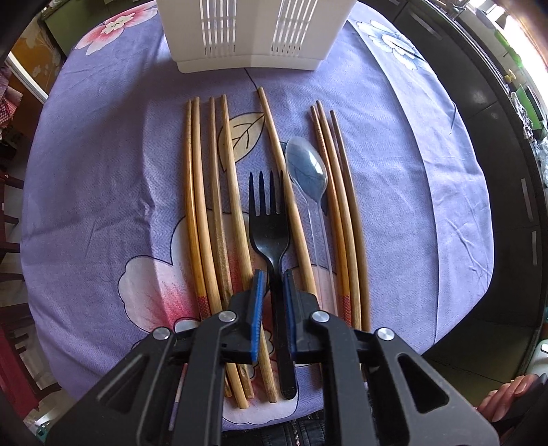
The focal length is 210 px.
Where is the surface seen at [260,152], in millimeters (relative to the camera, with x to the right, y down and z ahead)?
(-8, -50, 141)

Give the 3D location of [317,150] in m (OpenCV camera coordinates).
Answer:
(0.034, -0.055, 0.149)

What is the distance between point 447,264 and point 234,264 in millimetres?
205

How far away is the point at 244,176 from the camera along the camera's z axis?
0.454 ft

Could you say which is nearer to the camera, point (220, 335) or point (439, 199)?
point (220, 335)

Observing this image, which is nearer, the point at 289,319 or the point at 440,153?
the point at 289,319

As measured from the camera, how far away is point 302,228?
0.136 meters

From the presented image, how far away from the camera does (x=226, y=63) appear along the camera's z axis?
0.456 feet

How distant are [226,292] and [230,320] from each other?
53 millimetres

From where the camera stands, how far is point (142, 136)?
13.0 centimetres

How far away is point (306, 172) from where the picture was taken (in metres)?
0.144

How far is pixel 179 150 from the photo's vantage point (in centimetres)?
13.4

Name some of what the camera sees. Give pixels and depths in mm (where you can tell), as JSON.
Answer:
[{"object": "white slotted utensil holder", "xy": [247, 34]}, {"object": "purple flowered tablecloth", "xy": [103, 172], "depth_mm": 122}, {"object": "clear plastic spoon", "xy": [307, 168]}, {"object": "black plastic fork", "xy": [269, 220], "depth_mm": 136}]

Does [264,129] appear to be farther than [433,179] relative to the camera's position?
No

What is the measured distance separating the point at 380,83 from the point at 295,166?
157 mm

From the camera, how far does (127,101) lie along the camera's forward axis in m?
0.131

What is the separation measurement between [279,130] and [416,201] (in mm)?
134

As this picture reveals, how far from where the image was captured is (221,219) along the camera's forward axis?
5.14 inches
